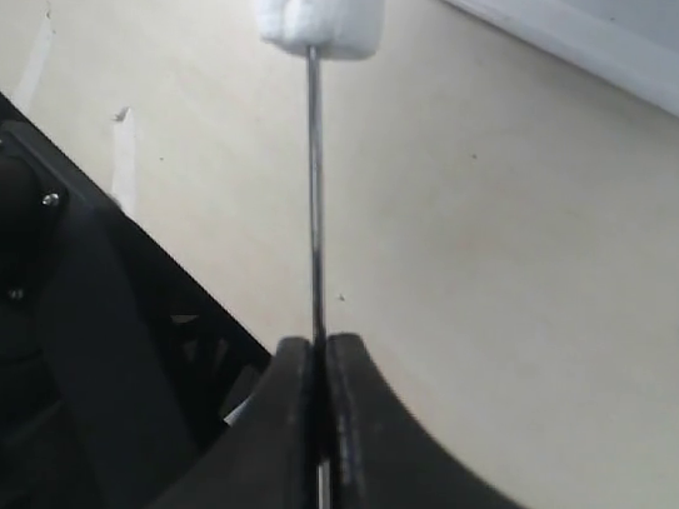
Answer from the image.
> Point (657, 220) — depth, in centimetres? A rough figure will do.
Roughly 22 centimetres.
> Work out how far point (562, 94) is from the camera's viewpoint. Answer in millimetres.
239 millimetres, roughly.
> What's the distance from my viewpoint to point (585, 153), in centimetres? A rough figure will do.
About 24 centimetres from the camera.
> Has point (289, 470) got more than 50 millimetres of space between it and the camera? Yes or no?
yes
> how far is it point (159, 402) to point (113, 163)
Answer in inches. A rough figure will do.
Roughly 6 inches in a straight line.
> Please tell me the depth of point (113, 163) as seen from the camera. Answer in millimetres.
382 millimetres.
